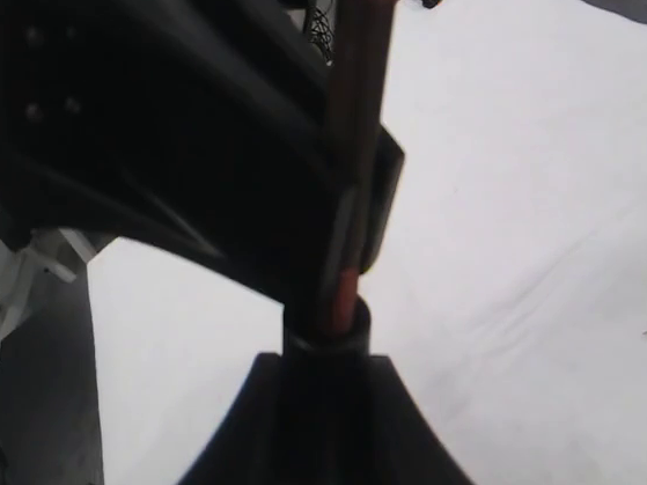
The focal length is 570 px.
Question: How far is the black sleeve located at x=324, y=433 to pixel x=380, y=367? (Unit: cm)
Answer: 1.5cm

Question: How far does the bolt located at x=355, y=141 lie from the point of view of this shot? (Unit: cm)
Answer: 7.9cm

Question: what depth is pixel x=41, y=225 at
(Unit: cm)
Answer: 11.1cm

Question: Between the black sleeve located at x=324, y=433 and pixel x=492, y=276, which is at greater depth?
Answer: pixel x=492, y=276

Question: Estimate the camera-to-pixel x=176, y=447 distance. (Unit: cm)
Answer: 39.5cm

